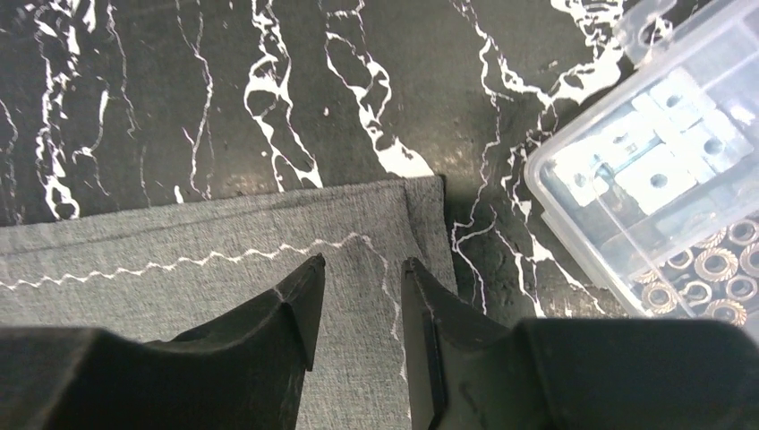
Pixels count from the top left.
(1) Would a 0.06m advance of the TCP along its approach vector fall short of the cloth @ [135, 272]?
Solution: No.
(2) Operator check: the cloth @ [135, 272] left or right of TCP?
Solution: Left.
